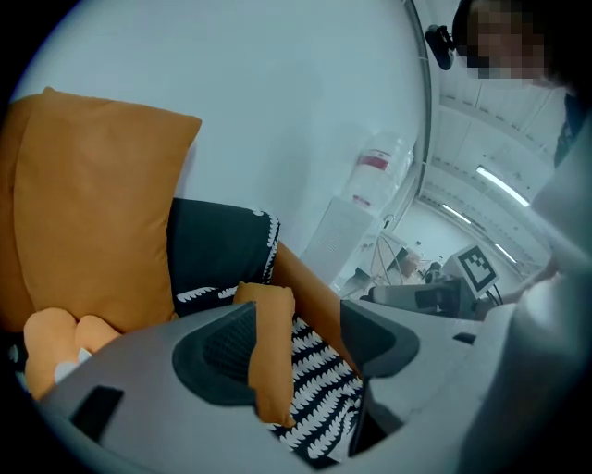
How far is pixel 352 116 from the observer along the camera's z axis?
1.763 feet

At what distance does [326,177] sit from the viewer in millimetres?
659

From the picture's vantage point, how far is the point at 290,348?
0.277m

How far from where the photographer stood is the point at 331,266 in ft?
2.554

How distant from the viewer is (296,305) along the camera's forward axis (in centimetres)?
46.3

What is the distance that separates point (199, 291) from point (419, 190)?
6286 millimetres

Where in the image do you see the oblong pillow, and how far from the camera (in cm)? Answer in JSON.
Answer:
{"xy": [270, 343], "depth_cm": 25.7}

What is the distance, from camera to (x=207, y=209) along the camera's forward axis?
1.156 ft

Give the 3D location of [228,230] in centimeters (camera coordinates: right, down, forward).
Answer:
(-21.5, -1.3, 39.5)

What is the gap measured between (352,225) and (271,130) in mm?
565

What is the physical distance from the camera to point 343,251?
0.734m

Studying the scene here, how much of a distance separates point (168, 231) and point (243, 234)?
0.217 meters

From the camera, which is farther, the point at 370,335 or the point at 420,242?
the point at 420,242

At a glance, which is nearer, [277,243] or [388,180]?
[277,243]

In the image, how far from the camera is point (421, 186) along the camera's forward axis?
3758 millimetres

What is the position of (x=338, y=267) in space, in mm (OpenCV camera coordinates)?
(214, 182, 751)

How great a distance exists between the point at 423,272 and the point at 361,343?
6937 mm

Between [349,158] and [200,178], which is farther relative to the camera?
[349,158]
